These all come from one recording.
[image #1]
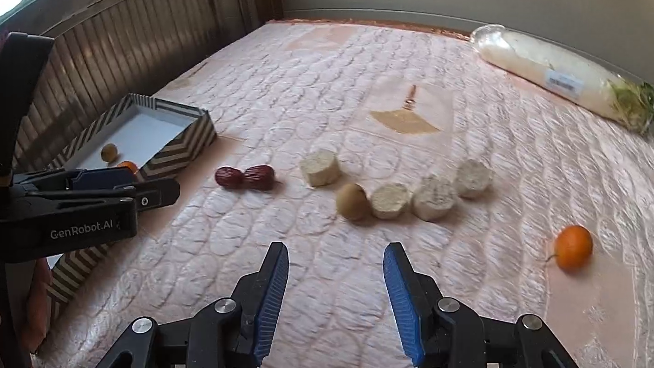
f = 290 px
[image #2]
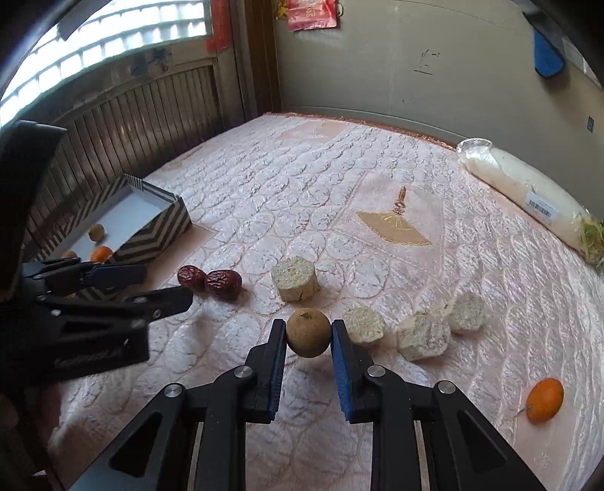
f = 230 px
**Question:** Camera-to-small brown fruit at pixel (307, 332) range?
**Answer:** 0.106 m

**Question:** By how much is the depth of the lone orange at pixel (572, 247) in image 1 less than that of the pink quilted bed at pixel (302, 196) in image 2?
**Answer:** 0.105 m

